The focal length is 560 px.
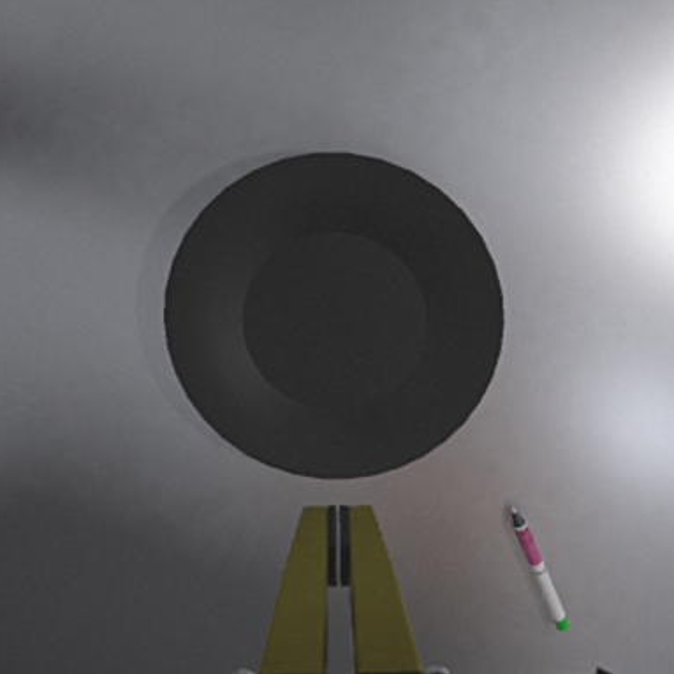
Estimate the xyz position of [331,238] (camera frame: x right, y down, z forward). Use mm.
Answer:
(-3, -55, 323)

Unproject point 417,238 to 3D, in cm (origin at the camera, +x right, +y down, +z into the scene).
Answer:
(4.5, -5.4, 31.5)

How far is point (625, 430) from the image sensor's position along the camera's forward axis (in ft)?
1.174

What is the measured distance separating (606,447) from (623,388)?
43 millimetres

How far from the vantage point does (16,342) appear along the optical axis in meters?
0.355

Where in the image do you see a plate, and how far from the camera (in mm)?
(333, 315), 337 mm

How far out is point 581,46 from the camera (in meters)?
0.293

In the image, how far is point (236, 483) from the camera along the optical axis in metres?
0.381

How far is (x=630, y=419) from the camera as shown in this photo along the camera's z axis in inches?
13.99

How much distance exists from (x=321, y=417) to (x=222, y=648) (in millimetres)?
226

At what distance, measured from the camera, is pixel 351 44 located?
297mm

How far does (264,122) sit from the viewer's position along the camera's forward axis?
0.310 m

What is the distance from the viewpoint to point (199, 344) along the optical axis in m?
0.335

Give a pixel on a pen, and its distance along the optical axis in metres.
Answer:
[539,571], 0.383 metres
